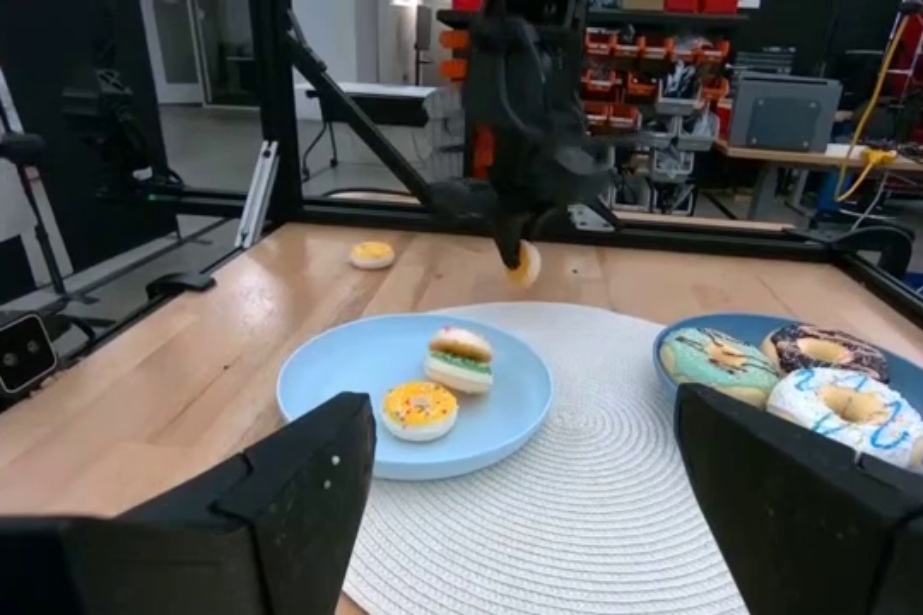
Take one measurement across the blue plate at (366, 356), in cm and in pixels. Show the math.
True size ≈ 17.7 cm
Opposite edges: (277, 397), (551, 397)
Apparent size = 551 - 277 = 274 px
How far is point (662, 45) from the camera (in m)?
2.115
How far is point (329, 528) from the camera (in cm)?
8.0
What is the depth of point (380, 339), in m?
0.441
